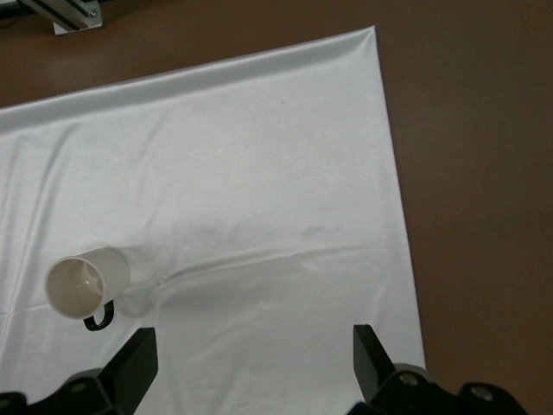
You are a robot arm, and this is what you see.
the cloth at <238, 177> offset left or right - left 0.051 meters
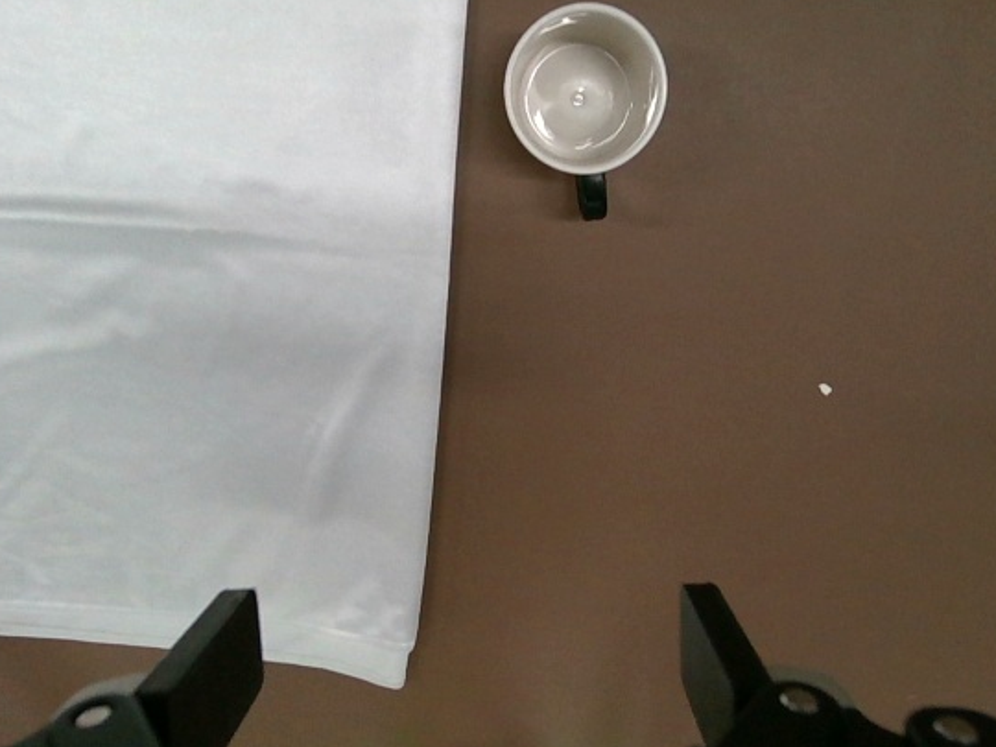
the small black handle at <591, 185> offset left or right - right 0.062 meters
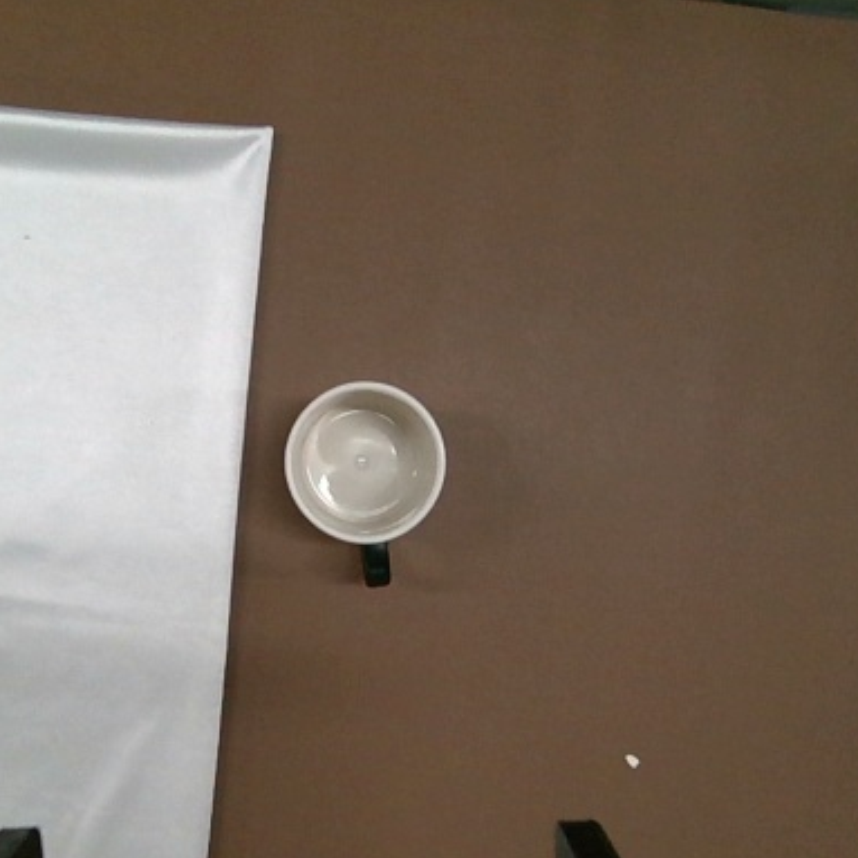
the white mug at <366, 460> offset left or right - right 0.020 meters
